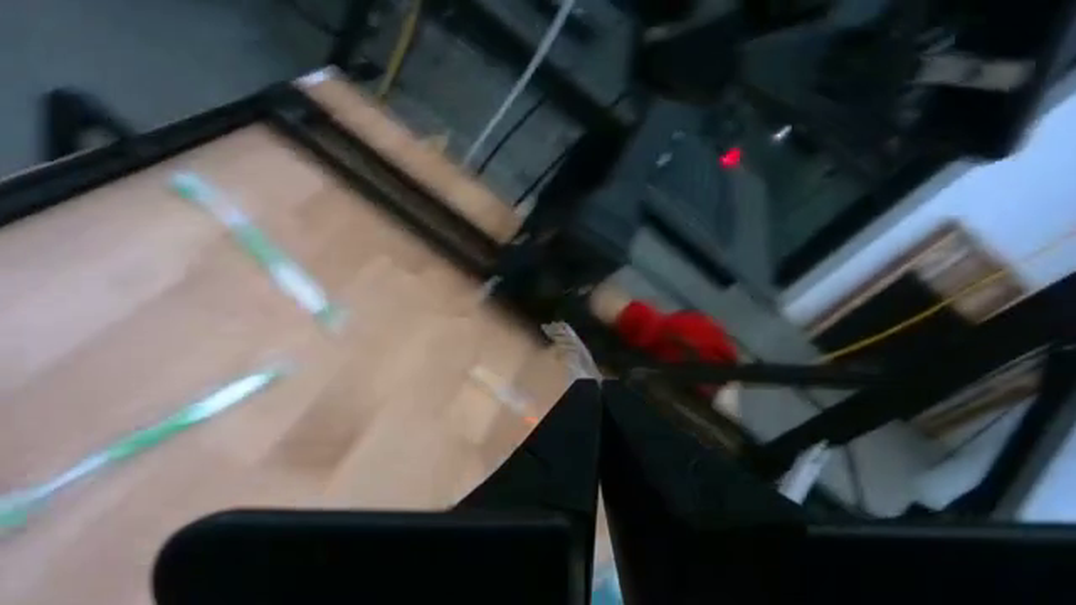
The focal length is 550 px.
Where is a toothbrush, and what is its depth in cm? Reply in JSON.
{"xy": [293, 279], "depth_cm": 49.2}
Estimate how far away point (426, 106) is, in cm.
254.1
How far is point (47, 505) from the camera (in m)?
0.303
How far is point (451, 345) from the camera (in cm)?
55.5
